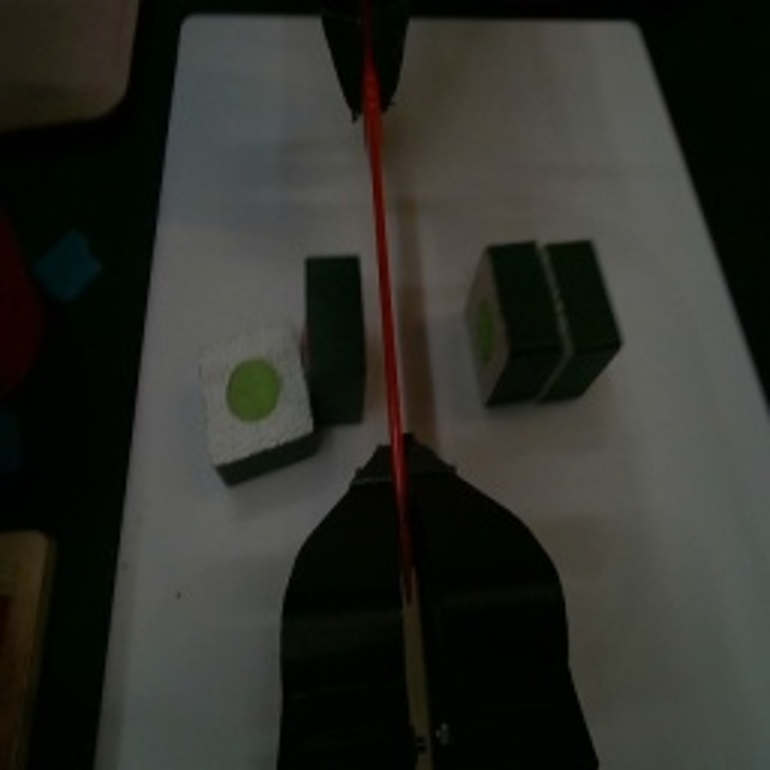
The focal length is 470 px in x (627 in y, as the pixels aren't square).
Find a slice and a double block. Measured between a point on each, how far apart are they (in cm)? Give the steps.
Slice: at (332, 326), depth: about 15.4 cm
Double block: at (545, 320), depth: about 16.1 cm
Offset across the image: about 7.3 cm
Depth offset = 16.1 - 15.4 = 0.7 cm
Straight-line distance = sqrt(offset across the image^2 + depth offset^2) = sqrt(7.3^2 + 0.7^2) = 7.3 cm
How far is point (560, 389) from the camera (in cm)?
18.0
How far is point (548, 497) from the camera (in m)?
0.178
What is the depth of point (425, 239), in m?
0.211
